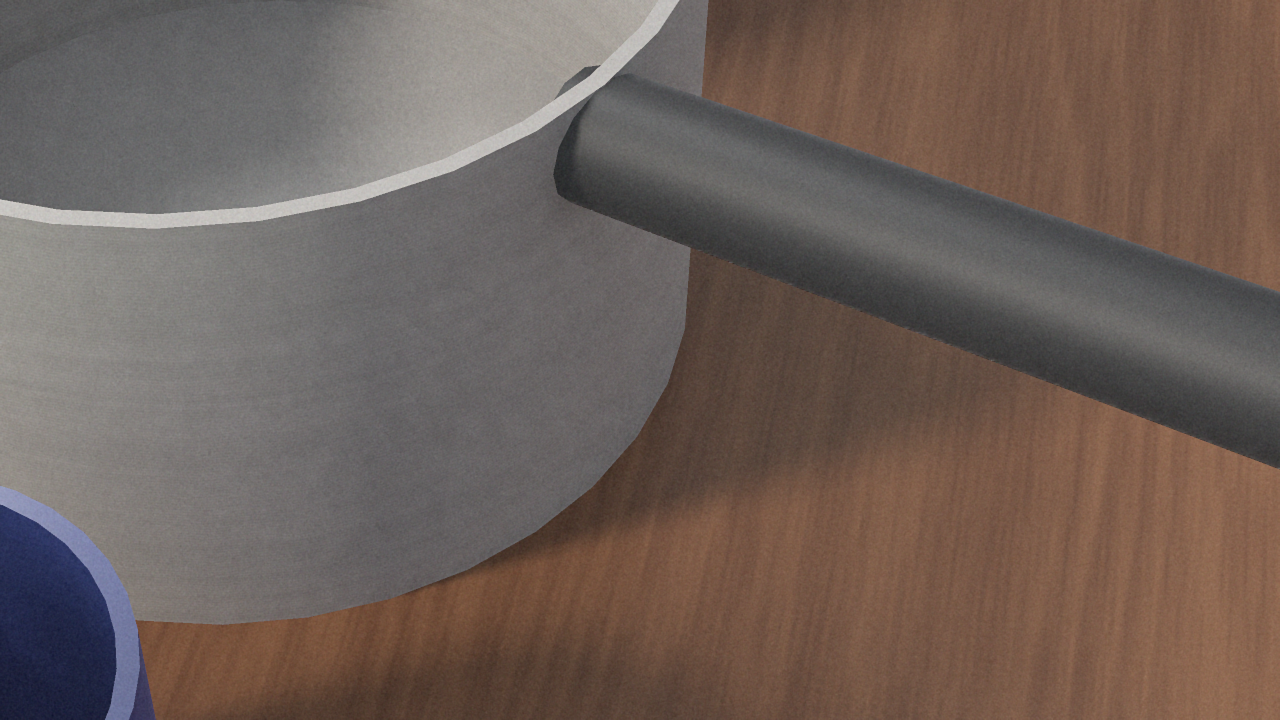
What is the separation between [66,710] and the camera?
0.41 meters

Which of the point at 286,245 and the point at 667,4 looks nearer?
the point at 286,245

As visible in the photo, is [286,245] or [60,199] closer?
[286,245]

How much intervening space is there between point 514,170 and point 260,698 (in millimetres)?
104

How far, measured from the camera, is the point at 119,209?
522mm

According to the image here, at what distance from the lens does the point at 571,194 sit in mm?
414

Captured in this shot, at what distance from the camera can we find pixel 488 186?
404 mm

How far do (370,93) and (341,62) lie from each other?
0.46 inches

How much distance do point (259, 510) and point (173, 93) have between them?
13.8 centimetres

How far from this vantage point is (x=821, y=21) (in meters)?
0.57

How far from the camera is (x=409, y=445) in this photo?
1.429ft

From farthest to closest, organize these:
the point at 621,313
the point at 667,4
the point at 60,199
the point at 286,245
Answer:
the point at 60,199 > the point at 621,313 > the point at 667,4 > the point at 286,245

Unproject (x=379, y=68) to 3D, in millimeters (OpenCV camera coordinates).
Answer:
(-53, -59, 552)

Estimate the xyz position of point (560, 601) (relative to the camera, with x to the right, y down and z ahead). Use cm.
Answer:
(-1.4, 4.1, 46.2)

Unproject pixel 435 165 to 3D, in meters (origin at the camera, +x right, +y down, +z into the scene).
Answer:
(-0.030, -0.029, 0.397)

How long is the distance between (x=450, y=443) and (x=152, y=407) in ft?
0.17

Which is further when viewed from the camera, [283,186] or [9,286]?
[283,186]

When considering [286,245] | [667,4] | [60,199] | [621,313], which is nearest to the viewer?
[286,245]

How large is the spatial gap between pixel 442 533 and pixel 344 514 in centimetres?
2.1

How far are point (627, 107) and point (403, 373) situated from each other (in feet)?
0.18

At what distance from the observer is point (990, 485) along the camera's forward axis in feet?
1.58

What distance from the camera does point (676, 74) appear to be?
0.44 metres

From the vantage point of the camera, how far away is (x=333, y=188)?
527mm
